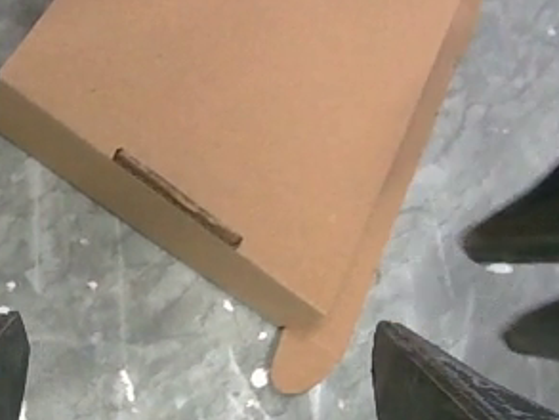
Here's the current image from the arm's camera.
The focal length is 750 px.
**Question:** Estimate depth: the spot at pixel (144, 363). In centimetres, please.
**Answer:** Looks like 24.8 cm.

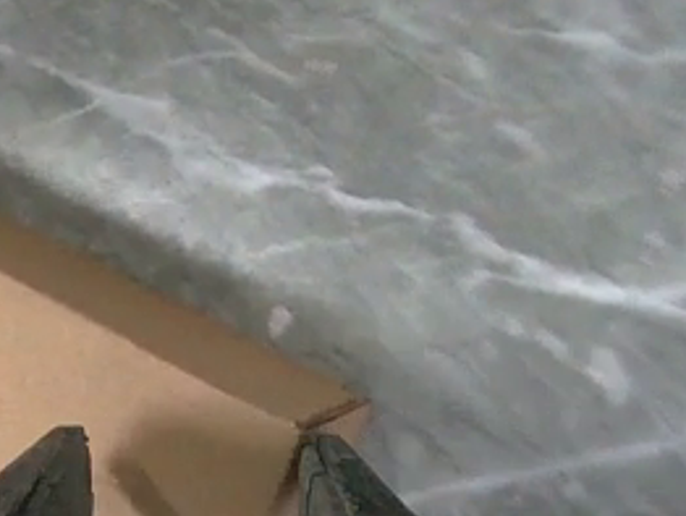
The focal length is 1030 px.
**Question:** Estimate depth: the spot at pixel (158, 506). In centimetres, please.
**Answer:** Looks like 15.0 cm.

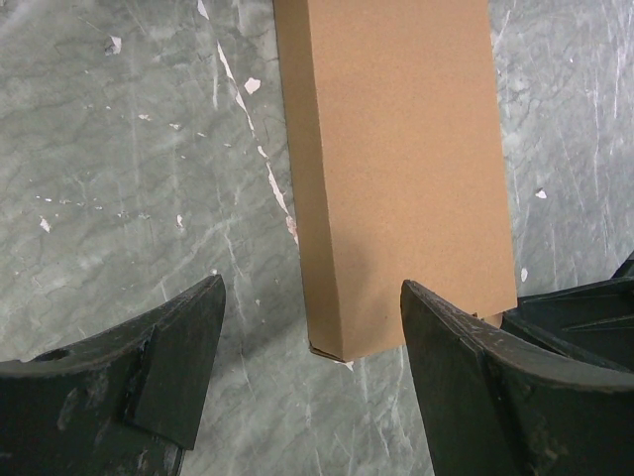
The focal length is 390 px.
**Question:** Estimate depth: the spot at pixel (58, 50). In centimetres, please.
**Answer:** Looks like 14.2 cm.

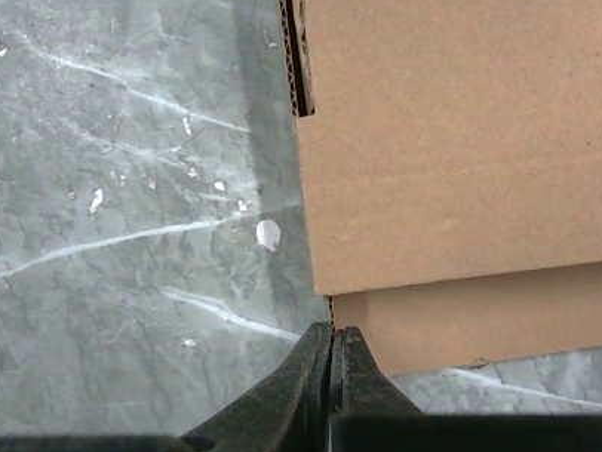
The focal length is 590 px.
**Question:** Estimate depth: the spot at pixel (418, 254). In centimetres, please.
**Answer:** Looks like 13.1 cm.

